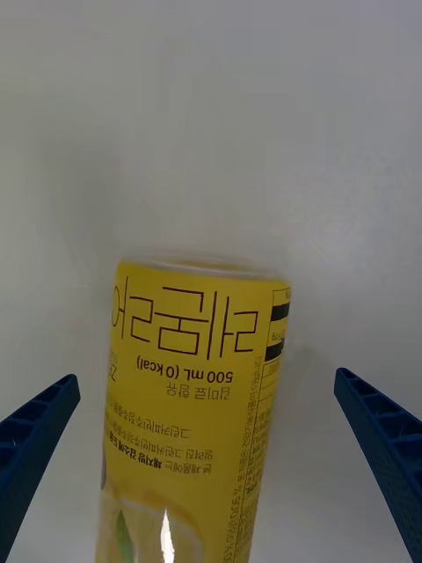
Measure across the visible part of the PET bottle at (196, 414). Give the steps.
Physical size ≈ 5.7 cm
Edge pixels: (105, 408), (271, 419)
Size in the image = √((271 − 105)² + (419 − 408)²) = 166 px
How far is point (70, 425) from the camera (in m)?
0.174
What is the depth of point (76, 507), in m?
0.177
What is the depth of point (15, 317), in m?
0.169
